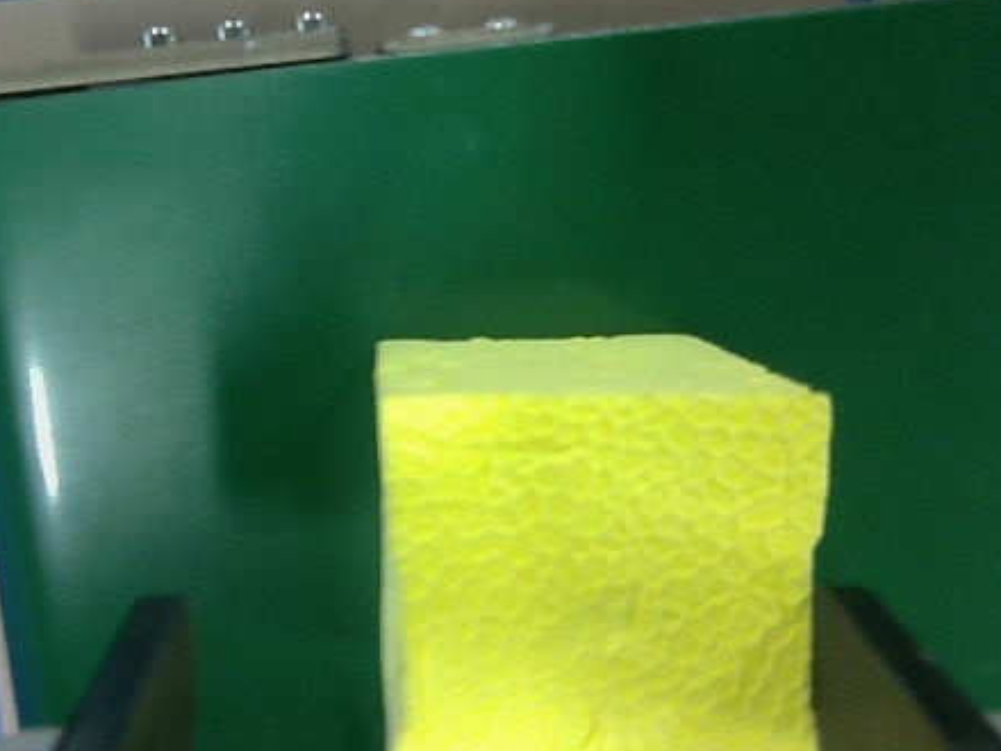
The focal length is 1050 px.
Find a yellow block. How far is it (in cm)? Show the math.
Location: (599, 558)
Edge pixels: (381, 560), (815, 560)
Apparent size = 815 - 381 = 434 px
Real size ≈ 5.9 cm
Depth = focal length × real size / apparent size = 1050 × 5.9 / 434 = 14.3 cm
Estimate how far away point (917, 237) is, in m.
0.20
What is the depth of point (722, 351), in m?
0.18
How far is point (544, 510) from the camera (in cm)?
14.3
